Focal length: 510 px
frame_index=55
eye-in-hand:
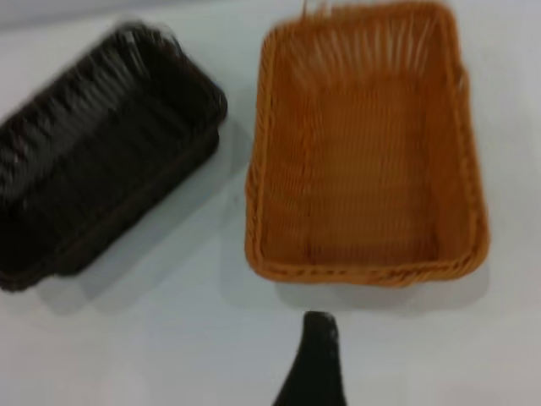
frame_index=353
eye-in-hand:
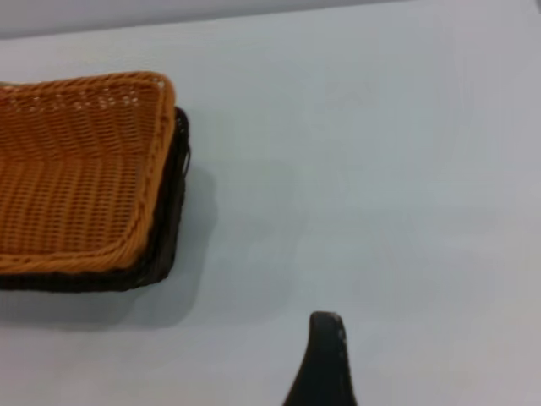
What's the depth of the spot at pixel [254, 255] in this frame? approximately 20.8 inches
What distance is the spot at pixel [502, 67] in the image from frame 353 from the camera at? approximately 24.4 inches
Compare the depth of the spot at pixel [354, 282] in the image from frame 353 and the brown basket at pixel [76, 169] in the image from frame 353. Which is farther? the brown basket at pixel [76, 169] in the image from frame 353
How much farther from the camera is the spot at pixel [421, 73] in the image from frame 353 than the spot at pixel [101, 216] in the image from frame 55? 5.1 inches
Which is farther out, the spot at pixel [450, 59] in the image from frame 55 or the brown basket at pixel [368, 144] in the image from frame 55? the brown basket at pixel [368, 144] in the image from frame 55
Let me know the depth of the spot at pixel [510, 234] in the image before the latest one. approximately 18.3 inches
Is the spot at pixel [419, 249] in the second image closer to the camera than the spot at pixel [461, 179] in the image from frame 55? no
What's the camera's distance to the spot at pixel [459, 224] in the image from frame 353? approximately 20.5 inches
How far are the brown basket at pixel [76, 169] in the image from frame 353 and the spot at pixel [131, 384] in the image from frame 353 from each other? approximately 9.7 inches
